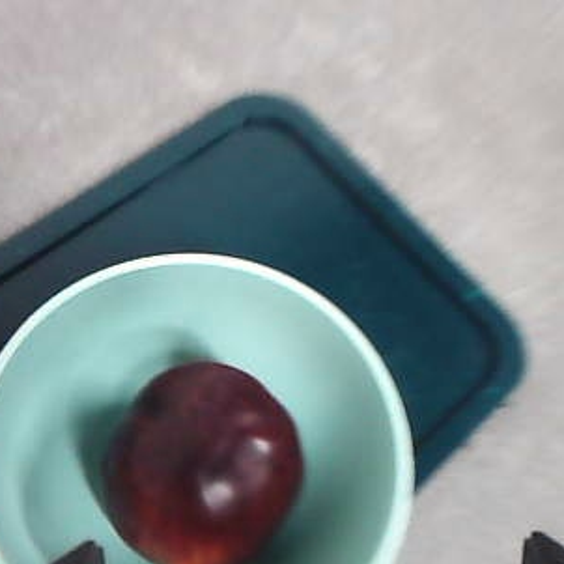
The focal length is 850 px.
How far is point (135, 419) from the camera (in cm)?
24.9
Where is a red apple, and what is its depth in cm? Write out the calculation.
Position in the image: (204, 454)
Opposite edges: (157, 562), (250, 375)
Apparent size = √((250 − 157)² + (562 − 375)²) = 209 px
Actual size ≈ 6.1 cm
Depth = focal length × actual size / apparent size = 850 × 6.1 / 209 = 24.8 cm
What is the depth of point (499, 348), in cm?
33.3
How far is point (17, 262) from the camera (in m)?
0.302
